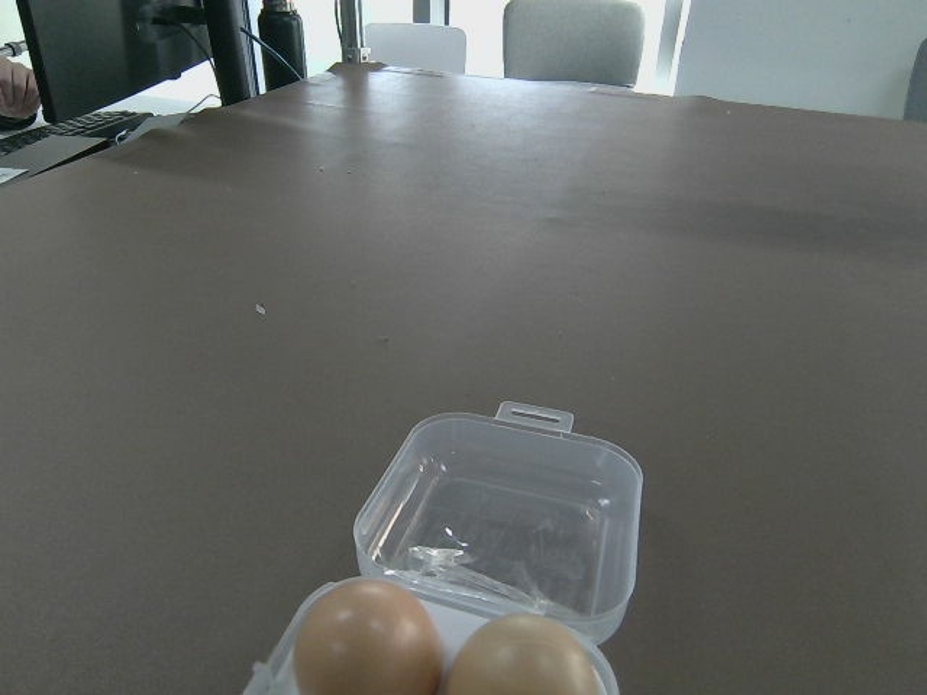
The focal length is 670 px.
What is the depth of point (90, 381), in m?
0.368
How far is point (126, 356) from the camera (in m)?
0.390
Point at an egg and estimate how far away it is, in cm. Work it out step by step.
Location: (368, 640)
Opposite edges: (297, 636), (438, 636)
Size in pixels = 438 - 297 = 141 px
Actual size ≈ 3.9 cm
Distance = focal length * actual size / size in pixels = 670 * 3.9 / 141 = 18.5 cm
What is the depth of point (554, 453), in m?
0.300
